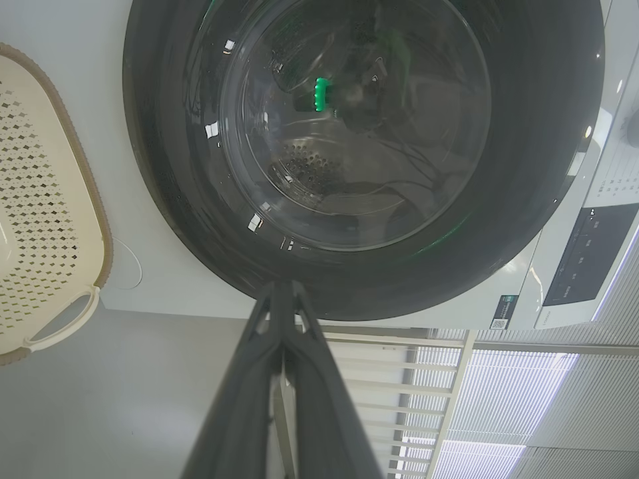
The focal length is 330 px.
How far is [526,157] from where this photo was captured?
12.50 inches

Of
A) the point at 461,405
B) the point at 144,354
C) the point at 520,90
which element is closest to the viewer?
the point at 520,90

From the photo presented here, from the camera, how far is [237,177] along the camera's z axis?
0.385m

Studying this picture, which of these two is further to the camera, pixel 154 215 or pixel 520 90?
pixel 154 215

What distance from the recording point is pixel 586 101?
10.85 inches

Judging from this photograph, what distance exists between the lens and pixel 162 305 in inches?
20.36

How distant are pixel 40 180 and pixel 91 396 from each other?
39.2 cm

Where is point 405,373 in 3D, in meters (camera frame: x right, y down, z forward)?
(0.447, 0.703, 1.731)

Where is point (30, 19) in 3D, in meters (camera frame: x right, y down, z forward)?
(-0.322, -0.247, 0.313)

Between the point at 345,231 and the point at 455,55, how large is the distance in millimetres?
215

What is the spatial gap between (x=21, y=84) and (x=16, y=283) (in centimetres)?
24.8

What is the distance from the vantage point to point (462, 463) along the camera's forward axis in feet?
6.228

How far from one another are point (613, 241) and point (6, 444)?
0.818 metres

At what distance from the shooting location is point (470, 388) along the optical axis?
5.266ft

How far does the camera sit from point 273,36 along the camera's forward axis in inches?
12.94

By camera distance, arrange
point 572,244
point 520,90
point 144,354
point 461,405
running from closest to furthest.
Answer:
point 520,90 < point 572,244 < point 144,354 < point 461,405

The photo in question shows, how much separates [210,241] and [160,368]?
1.757 feet

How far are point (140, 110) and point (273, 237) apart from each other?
0.676 ft

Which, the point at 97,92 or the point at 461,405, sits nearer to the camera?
the point at 97,92

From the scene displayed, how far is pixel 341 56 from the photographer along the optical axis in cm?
33.5

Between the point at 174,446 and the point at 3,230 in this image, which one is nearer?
the point at 3,230

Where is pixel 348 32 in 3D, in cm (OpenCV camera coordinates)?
(3.0, -21.2, 32.6)

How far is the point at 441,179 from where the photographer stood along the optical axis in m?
0.359
